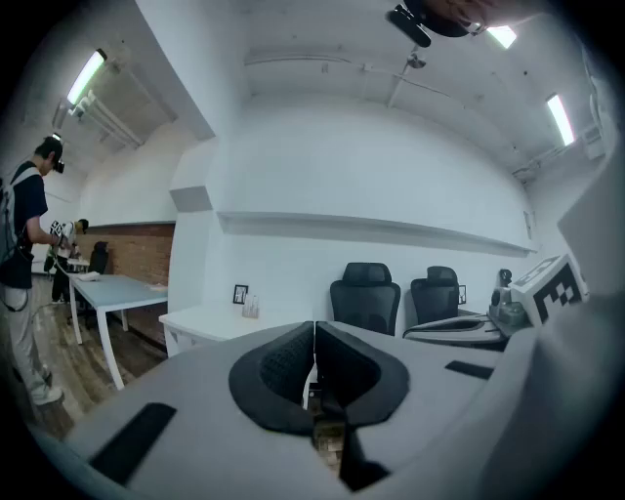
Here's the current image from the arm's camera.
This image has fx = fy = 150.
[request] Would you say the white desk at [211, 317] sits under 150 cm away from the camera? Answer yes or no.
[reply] Yes.
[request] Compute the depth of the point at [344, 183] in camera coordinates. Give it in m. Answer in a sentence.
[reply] From where the picture was taken, the point at [344, 183] is about 1.090 m away.
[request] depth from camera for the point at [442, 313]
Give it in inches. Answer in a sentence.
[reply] In camera coordinates, the point at [442, 313] has a depth of 35.9 in.
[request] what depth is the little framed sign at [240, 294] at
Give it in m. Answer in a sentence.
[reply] The depth of the little framed sign at [240, 294] is 1.073 m.
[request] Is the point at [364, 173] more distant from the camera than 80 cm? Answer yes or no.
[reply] Yes.
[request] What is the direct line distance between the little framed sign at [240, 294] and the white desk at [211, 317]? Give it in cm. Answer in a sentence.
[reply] The white desk at [211, 317] lies at a distance from the little framed sign at [240, 294] of about 39.0 cm.
